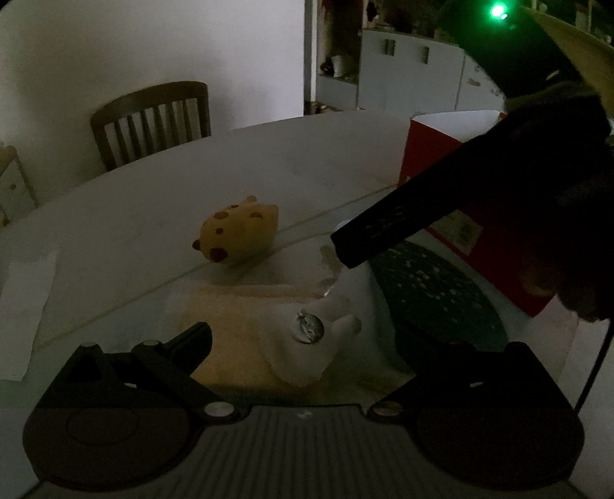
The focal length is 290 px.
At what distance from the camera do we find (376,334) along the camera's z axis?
0.21 meters

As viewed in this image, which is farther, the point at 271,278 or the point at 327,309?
the point at 271,278

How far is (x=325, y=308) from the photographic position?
0.16 m

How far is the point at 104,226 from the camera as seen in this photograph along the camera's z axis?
0.957 ft

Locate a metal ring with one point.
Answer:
(311, 327)

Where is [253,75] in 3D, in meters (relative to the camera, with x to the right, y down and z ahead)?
(-0.211, -0.766, 1.022)

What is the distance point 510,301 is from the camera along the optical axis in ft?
0.74

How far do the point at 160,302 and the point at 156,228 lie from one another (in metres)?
0.10

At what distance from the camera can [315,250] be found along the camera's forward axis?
26.8 cm

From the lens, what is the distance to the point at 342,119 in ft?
1.74

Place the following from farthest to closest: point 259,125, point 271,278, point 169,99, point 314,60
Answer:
point 314,60, point 169,99, point 259,125, point 271,278

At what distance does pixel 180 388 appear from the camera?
0.227 feet

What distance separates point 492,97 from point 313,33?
1.87m

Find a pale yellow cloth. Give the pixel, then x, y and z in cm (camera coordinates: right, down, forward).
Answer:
(238,319), at (-4.3, 4.0, 18.6)

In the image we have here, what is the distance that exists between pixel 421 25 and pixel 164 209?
2563mm

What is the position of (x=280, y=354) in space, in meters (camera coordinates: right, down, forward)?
(-0.012, 0.050, 0.145)

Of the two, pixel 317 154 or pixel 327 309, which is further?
pixel 317 154

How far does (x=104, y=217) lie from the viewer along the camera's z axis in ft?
1.00

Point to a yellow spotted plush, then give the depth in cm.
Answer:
(238, 234), 21.9 cm
